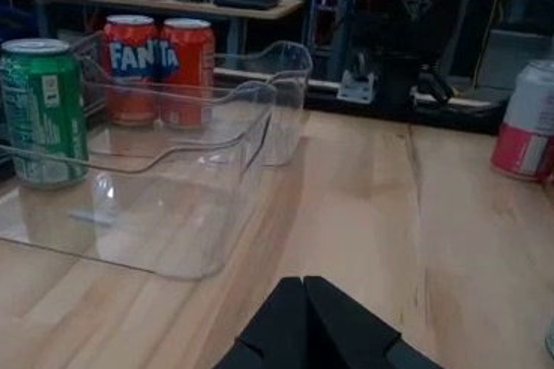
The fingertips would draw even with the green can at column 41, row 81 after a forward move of 31.4 cm.
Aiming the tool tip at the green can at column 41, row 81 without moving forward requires 18.4 cm to the left and 2.5 cm up.
